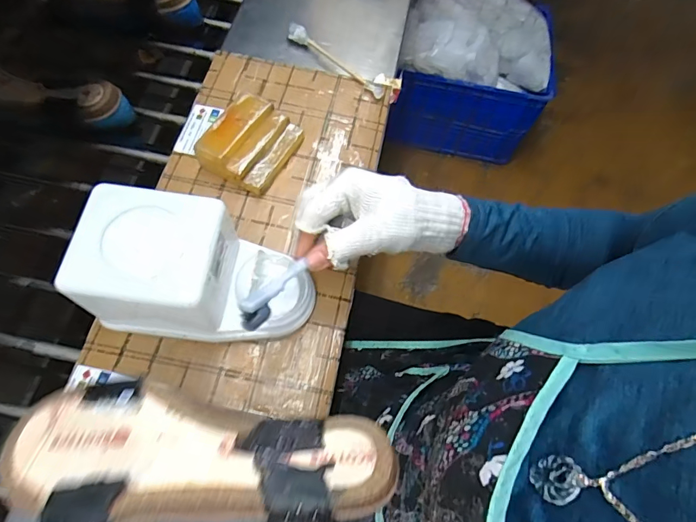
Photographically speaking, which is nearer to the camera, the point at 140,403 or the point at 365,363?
the point at 140,403

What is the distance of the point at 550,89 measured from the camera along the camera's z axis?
4.317ft

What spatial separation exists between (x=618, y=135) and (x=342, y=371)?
1.743 m

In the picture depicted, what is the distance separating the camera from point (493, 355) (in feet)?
0.884

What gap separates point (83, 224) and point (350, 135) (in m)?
0.309

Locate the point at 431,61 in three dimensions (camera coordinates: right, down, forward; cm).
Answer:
(23.6, -56.2, 120.9)

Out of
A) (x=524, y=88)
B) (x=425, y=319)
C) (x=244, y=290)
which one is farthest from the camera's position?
(x=524, y=88)

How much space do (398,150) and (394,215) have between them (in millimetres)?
1215

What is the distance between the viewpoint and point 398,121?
1.440 meters

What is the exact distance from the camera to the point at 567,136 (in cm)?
159.3

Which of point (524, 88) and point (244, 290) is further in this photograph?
point (524, 88)

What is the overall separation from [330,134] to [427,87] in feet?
2.930

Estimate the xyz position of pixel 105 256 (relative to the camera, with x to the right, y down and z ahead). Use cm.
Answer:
(-18.4, -0.4, 32.6)

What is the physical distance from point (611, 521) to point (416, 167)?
1.400 metres

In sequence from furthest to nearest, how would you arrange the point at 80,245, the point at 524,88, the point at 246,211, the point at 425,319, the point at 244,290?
the point at 524,88, the point at 425,319, the point at 246,211, the point at 244,290, the point at 80,245

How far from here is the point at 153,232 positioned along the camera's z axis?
1.116 feet

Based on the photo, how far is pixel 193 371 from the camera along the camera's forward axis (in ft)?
1.298

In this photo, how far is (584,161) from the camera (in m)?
1.607

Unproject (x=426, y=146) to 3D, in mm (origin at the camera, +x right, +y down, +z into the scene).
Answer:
(280, -405, 1520)

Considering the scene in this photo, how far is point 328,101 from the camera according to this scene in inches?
21.30

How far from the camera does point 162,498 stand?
22.1 cm

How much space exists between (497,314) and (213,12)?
623 millimetres

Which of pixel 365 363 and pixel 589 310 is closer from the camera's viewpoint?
pixel 589 310
